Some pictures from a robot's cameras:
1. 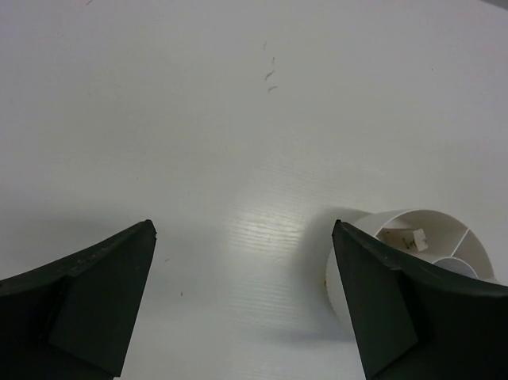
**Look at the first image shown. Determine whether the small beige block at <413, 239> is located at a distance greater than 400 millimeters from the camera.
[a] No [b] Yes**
[a] No

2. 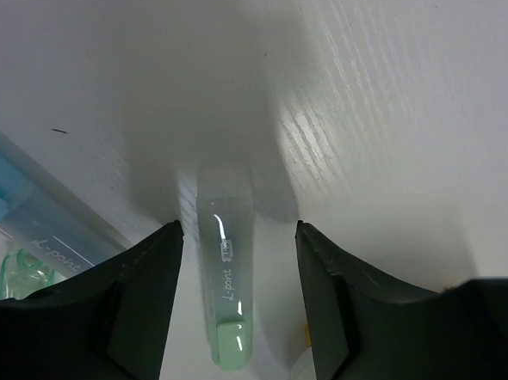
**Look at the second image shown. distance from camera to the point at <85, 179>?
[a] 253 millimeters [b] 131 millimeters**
[b] 131 millimeters

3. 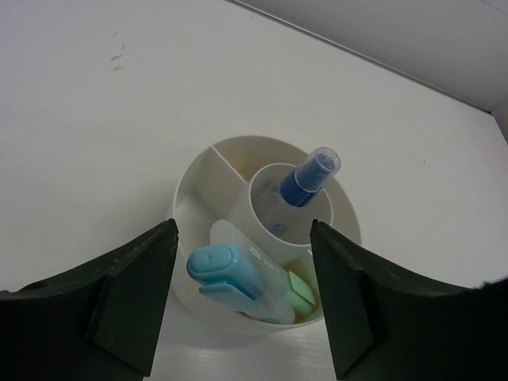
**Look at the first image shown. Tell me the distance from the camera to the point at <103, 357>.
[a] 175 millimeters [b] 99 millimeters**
[b] 99 millimeters

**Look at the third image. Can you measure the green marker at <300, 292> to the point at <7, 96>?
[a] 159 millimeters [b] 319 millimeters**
[b] 319 millimeters

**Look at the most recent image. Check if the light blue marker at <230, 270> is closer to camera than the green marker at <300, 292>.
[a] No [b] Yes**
[b] Yes

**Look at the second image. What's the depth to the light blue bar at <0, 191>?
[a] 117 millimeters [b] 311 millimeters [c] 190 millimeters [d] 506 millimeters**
[a] 117 millimeters

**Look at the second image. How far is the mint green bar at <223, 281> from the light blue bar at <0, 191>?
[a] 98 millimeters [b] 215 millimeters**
[a] 98 millimeters

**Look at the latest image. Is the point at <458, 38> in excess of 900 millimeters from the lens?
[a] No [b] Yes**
[a] No

